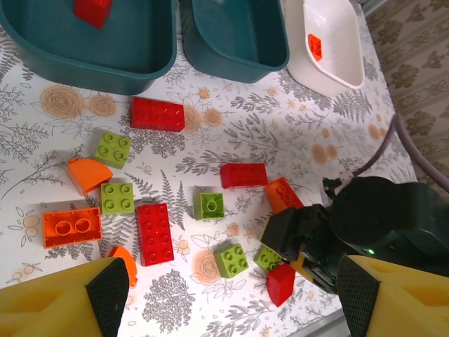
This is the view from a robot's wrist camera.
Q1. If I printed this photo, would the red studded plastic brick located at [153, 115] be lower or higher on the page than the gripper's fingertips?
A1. The red studded plastic brick located at [153, 115] is higher in the photo.

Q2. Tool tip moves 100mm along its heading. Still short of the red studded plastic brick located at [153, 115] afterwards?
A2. yes

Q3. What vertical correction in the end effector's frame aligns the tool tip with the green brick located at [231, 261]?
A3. Move the gripper 17.4cm down.

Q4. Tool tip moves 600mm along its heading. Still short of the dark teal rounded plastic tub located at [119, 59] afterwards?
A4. no

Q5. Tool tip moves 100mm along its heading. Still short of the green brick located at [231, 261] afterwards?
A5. yes

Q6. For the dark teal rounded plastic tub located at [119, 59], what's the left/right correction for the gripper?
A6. Close to 13.7cm to the left.

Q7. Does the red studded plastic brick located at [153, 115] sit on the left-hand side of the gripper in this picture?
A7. yes

